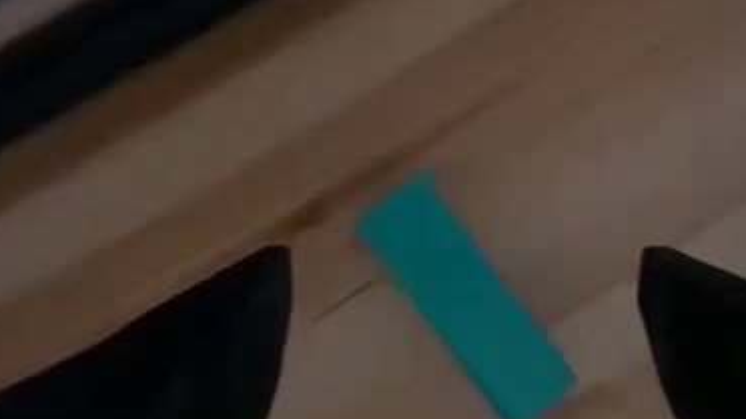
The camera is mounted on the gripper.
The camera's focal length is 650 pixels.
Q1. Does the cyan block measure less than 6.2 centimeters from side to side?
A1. Yes.

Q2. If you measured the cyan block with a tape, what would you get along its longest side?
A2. Roughly 7.5 centimeters.

